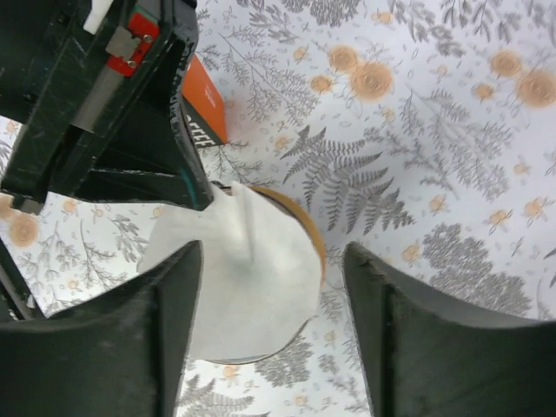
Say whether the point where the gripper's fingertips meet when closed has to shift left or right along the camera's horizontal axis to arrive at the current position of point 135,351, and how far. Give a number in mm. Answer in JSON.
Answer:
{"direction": "left", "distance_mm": 31}

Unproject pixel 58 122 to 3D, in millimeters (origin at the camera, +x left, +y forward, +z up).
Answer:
(72, 112, 29)

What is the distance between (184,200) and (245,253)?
5.1 centimetres

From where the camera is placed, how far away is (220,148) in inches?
15.50

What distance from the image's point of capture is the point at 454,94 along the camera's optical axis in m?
0.37

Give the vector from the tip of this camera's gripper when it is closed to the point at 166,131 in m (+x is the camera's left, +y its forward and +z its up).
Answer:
(0.049, 0.009, 0.054)

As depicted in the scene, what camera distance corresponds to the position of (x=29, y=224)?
41.5cm

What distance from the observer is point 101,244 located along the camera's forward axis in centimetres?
40.0

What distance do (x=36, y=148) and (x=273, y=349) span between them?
14.8 centimetres

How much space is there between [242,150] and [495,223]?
10.98 inches

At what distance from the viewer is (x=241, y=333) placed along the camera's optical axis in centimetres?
19.6

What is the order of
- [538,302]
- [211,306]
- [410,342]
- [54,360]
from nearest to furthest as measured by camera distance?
[54,360] < [410,342] < [211,306] < [538,302]

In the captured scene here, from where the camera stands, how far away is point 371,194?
365 mm

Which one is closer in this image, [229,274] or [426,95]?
[229,274]

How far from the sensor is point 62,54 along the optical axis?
97 mm

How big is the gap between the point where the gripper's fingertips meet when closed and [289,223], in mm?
56

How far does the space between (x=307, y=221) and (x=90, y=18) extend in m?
0.21

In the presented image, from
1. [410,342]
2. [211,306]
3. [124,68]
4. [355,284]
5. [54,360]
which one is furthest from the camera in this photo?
[211,306]

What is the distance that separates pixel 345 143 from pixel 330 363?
234 mm

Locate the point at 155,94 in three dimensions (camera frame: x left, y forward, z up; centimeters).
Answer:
(4.7, 13.3, 4.5)

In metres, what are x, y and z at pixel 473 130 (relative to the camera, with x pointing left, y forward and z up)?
(-0.209, 0.359, 0.084)

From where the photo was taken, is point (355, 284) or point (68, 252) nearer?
point (355, 284)

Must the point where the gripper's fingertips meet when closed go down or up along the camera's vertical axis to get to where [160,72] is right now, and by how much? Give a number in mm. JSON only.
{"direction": "up", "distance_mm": 68}

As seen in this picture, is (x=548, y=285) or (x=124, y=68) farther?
(x=548, y=285)

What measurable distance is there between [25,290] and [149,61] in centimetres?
42.5

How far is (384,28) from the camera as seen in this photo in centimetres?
38.5

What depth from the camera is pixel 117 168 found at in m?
0.16
